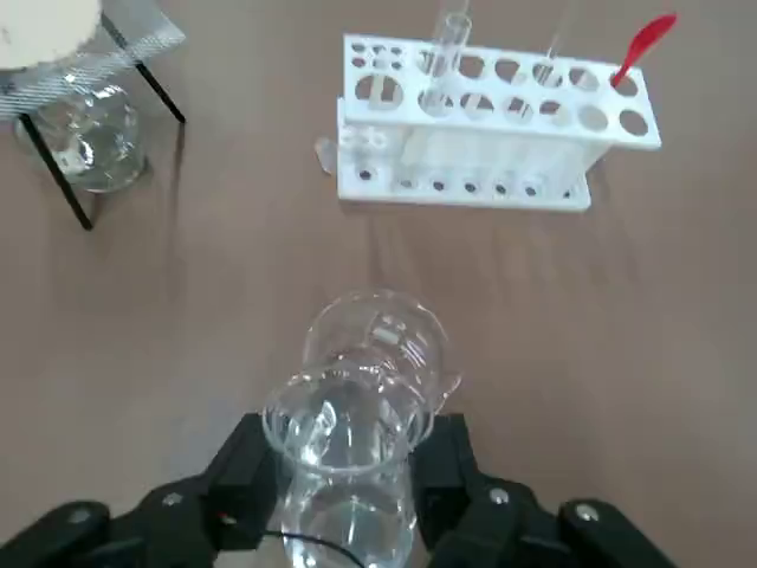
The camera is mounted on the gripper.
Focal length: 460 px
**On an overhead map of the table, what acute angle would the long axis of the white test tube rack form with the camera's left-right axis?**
Roughly 1°

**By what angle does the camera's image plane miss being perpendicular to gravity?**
Roughly 22°

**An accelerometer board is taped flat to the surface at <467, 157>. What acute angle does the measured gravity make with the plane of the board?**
Roughly 4°

